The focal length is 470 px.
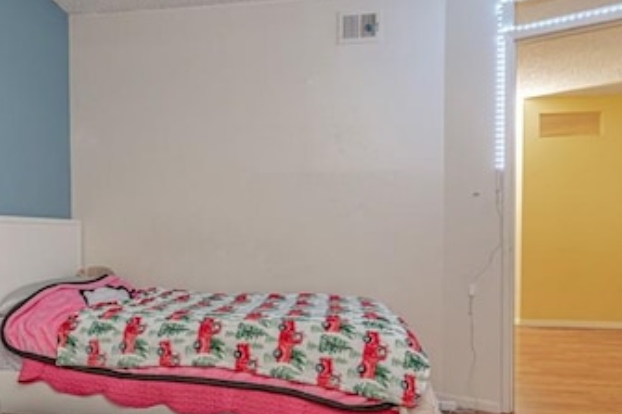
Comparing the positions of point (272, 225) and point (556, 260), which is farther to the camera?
point (556, 260)

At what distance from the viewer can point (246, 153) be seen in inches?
115

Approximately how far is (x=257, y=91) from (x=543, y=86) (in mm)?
3049

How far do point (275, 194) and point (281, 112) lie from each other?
0.51m

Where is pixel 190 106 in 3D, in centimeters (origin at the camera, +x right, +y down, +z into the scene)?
(-80, -63, 294)

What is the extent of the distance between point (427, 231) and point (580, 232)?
119 inches

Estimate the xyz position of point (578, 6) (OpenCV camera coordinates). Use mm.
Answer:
(1337, -1019, 2726)

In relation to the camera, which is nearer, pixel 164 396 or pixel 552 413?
pixel 164 396

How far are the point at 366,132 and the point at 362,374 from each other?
157cm

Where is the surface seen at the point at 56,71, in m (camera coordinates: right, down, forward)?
(-1.61, -0.85, 2.79)

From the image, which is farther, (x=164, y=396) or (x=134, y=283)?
(x=134, y=283)

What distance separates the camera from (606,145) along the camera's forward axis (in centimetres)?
516

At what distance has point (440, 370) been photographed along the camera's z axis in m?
2.78

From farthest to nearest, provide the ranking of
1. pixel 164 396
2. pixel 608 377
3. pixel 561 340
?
pixel 561 340 → pixel 608 377 → pixel 164 396

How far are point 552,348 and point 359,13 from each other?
3.16 metres

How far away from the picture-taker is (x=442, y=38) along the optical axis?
2903 millimetres

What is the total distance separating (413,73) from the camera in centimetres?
290

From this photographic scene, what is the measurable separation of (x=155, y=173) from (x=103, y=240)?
0.57m

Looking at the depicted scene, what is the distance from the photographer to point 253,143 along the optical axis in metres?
2.93

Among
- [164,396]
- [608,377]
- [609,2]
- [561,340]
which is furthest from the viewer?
[561,340]

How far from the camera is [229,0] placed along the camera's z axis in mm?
2930

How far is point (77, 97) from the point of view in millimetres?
2938

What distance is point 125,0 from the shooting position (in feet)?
9.27
